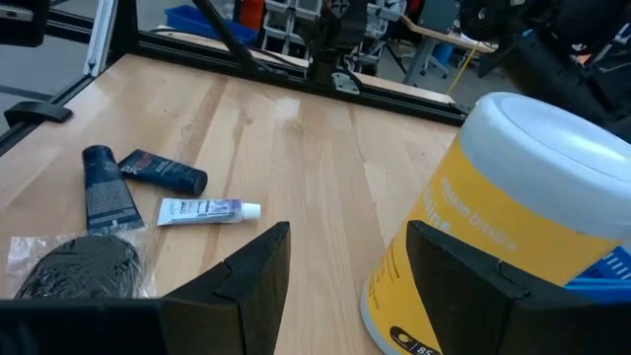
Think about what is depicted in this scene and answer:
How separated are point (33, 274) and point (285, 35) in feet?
7.147

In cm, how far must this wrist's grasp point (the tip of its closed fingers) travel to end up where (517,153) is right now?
10.8

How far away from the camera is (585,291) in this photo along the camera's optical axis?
0.327 m

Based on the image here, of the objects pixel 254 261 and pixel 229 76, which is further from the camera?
pixel 229 76

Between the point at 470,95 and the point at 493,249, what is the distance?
3.675 m

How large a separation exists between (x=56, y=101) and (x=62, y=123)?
5.2cm

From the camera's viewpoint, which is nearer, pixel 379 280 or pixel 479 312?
pixel 479 312

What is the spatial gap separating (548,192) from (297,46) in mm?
2178

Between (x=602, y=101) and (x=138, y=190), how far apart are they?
473 millimetres

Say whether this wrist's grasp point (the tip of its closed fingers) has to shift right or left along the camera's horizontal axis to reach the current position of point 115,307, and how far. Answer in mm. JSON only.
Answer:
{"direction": "left", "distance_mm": 33}

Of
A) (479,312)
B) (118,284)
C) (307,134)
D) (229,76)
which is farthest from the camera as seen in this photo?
(229,76)

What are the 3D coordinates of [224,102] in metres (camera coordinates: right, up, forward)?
(-0.155, 0.127, 0.530)

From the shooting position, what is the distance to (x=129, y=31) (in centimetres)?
54.9

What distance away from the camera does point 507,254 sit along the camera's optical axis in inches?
6.96

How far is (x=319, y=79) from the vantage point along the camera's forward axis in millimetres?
630

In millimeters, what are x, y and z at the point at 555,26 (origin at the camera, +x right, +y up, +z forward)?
(231, 148, 306)

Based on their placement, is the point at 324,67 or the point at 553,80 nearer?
the point at 553,80

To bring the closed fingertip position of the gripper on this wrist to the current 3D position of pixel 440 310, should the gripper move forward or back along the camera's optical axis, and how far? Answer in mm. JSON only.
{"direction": "back", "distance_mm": 26}

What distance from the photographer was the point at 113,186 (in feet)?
1.030

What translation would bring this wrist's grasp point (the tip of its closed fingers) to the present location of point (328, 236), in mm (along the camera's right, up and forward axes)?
(2, -47, 255)

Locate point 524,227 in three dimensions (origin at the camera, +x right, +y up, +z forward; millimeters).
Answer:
(108, -26, 166)

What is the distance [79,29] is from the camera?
21.71 inches

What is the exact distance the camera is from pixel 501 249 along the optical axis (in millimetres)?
177

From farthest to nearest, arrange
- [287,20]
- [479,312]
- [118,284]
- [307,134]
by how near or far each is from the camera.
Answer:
[287,20], [307,134], [118,284], [479,312]

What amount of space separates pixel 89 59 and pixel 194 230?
365 millimetres

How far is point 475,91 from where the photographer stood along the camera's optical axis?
11.601ft

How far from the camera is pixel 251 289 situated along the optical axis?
0.064 m
